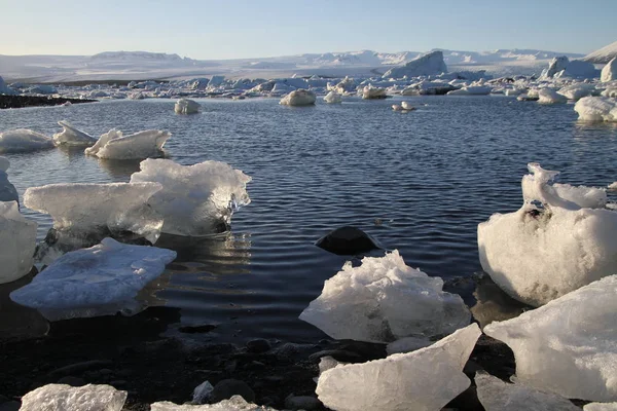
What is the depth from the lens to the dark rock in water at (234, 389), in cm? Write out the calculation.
Opposite edges: (210, 395), (254, 395)
Physical size across the line of sight: about 29.6 cm
Size in the image = 254 - 210 = 44 px
Focal length: about 560 px
Depth = focal length * physical size / size in the image = 560 * 29.6 / 44 = 376.7 cm
